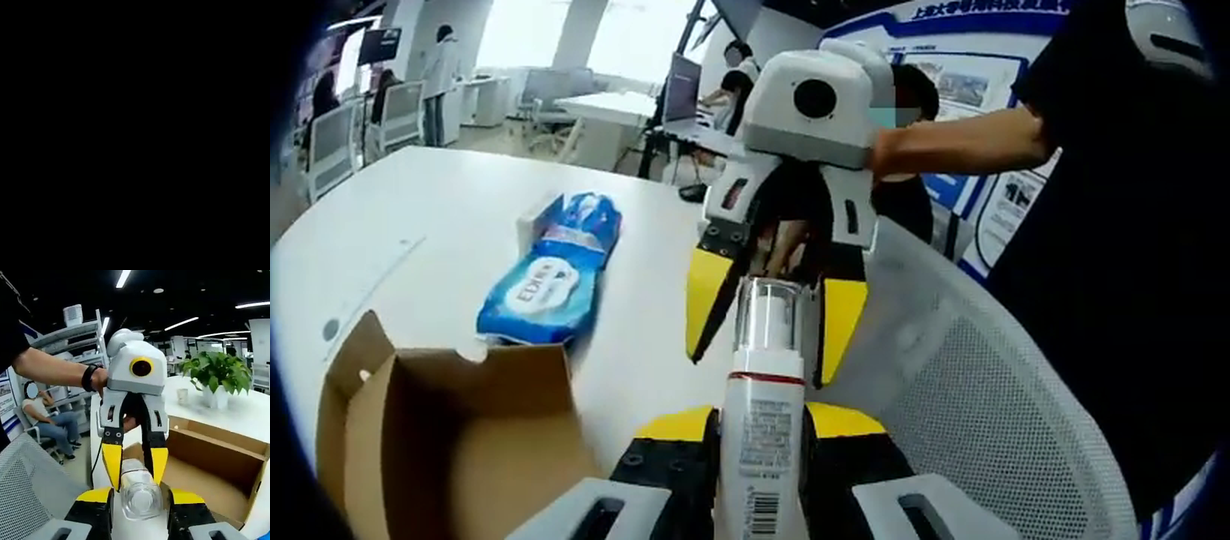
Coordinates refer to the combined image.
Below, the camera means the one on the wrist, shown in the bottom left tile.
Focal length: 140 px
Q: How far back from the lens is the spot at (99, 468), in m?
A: 0.40 meters
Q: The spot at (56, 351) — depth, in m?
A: 2.95 meters
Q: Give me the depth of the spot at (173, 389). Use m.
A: 1.17 meters
